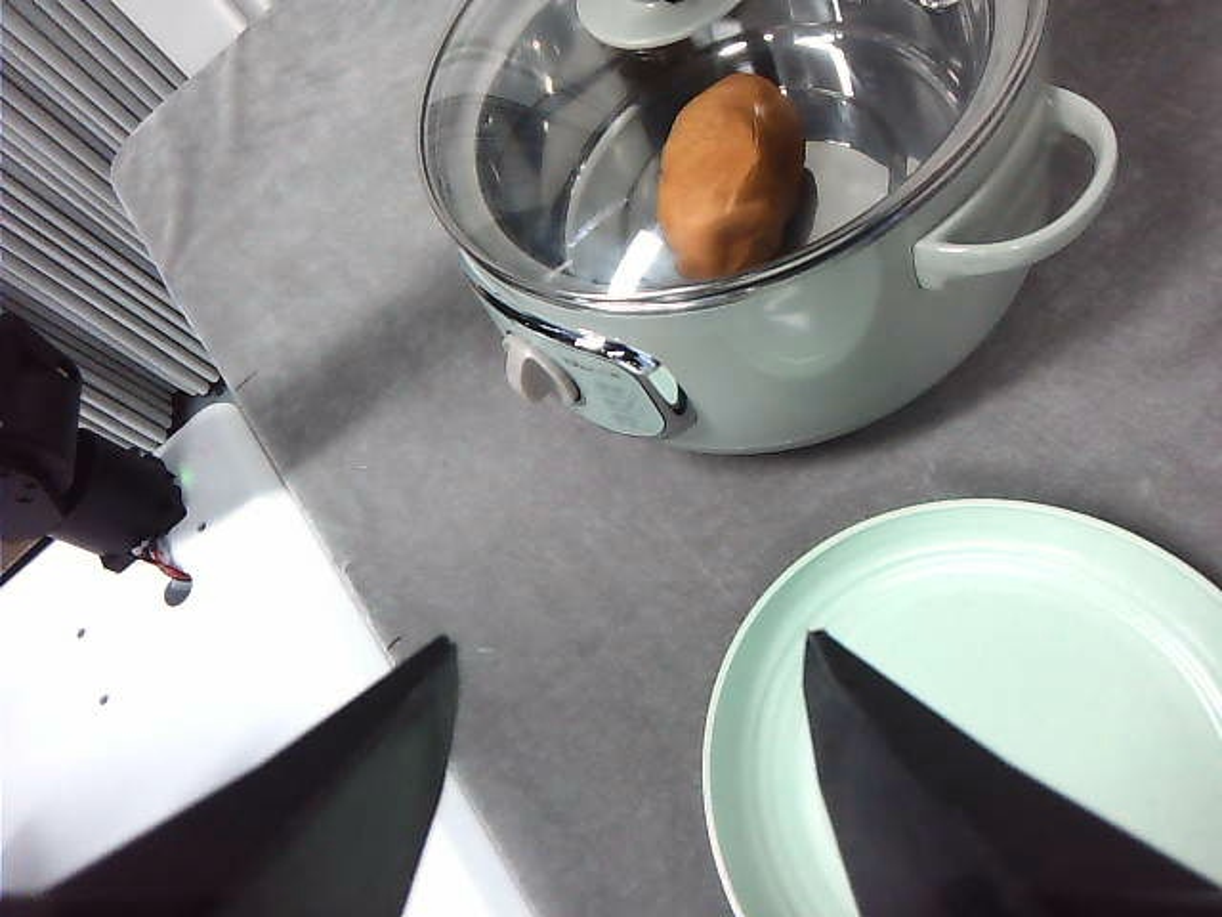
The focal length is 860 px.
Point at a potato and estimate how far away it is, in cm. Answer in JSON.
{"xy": [736, 148], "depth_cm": 34.7}
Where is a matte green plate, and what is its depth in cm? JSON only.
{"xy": [1041, 625], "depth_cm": 32.5}
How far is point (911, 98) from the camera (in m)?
0.380
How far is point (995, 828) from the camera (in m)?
0.076
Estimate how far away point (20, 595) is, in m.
0.539
